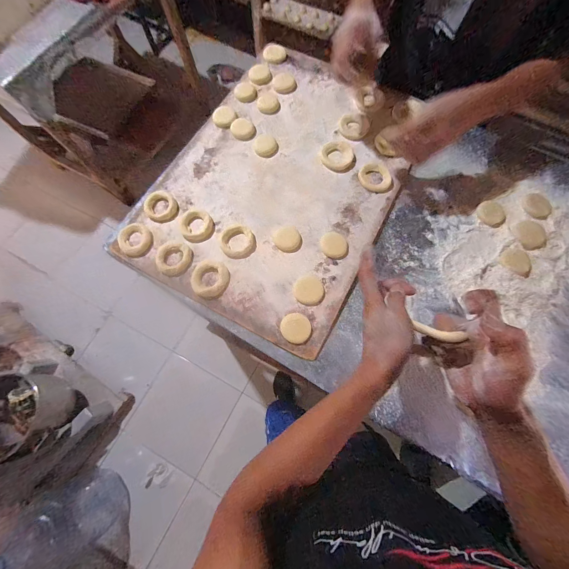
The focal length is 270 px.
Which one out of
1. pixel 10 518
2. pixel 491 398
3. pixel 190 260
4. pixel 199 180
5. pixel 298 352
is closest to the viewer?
pixel 491 398

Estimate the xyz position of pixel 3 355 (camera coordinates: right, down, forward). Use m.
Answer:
(-1.280, 0.326, 1.211)

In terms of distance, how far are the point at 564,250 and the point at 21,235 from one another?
2.17 meters

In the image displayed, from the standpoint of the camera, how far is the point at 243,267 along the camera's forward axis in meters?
0.48

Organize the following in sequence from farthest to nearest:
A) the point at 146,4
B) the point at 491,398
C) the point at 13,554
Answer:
the point at 146,4, the point at 13,554, the point at 491,398

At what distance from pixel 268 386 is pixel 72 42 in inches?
62.14

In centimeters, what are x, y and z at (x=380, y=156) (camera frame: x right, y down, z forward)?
(19.8, -26.4, 54.8)

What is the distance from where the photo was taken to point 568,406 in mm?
409

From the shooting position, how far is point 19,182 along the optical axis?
1493 millimetres

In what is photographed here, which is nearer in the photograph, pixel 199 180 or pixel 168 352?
pixel 199 180

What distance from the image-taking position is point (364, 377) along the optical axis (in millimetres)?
298

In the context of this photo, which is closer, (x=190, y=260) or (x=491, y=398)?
(x=491, y=398)

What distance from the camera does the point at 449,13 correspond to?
18.62 inches

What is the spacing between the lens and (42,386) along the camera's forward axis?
3.400ft

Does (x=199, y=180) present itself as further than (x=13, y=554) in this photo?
No

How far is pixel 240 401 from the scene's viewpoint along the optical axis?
1.28m

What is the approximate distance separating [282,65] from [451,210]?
50.2 cm

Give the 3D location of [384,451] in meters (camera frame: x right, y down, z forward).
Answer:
(0.146, 0.244, 0.389)

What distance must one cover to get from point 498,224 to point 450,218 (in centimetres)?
8.8

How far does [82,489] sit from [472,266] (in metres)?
1.56

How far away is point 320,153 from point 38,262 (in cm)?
172.5

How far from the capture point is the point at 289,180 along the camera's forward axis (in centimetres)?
53.0

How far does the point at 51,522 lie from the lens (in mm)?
957
